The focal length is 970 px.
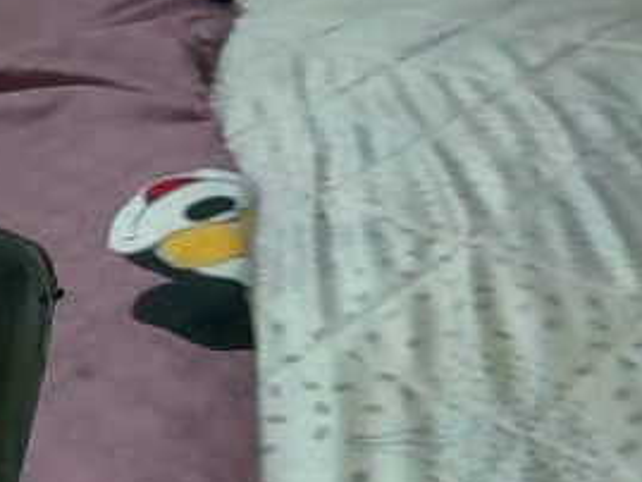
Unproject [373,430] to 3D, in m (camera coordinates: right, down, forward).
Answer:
(0.019, 0.069, 0.356)

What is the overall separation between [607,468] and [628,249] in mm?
146

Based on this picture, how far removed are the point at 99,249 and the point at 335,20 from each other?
0.398 meters

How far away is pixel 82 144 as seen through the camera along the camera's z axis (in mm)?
527

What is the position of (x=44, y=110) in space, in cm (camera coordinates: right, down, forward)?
(-16.1, -7.6, 56.1)

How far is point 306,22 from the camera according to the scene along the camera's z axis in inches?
30.39

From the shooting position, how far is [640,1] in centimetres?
76.2

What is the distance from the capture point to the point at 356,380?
1.249ft

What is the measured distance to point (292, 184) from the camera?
52.9 cm

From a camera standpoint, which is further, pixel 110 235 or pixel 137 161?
pixel 137 161

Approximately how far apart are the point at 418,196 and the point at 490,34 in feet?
0.848

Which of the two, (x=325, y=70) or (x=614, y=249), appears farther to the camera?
(x=325, y=70)

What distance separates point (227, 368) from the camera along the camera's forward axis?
0.368m

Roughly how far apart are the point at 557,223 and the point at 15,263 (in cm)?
41.1

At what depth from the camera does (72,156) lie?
51.5 cm

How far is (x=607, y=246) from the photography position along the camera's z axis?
1.481ft

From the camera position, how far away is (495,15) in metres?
0.756

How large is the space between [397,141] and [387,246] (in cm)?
12.2

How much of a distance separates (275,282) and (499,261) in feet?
0.337

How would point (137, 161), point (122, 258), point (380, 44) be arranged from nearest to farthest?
1. point (122, 258)
2. point (137, 161)
3. point (380, 44)

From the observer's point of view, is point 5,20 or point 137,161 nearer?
point 137,161

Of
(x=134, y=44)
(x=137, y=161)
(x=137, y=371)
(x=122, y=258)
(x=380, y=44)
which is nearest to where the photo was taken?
(x=137, y=371)

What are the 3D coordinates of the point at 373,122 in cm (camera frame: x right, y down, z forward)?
(3.2, -7.2, 59.2)
